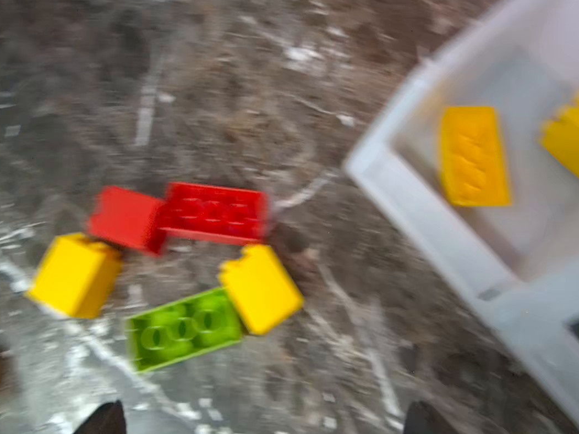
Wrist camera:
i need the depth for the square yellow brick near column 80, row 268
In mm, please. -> About 228 mm
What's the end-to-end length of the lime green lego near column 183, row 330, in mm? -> About 68 mm
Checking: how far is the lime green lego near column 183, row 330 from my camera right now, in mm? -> About 228 mm
